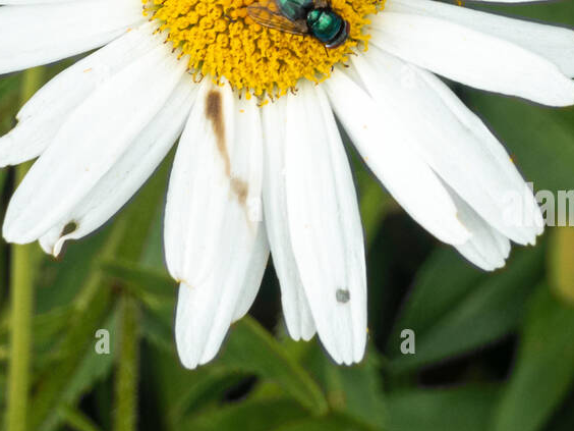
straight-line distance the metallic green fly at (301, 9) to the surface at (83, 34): 2 cm
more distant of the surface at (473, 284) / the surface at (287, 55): the surface at (473, 284)
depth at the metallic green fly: 18 cm
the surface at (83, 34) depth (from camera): 18 cm
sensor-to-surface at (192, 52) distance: 18 cm
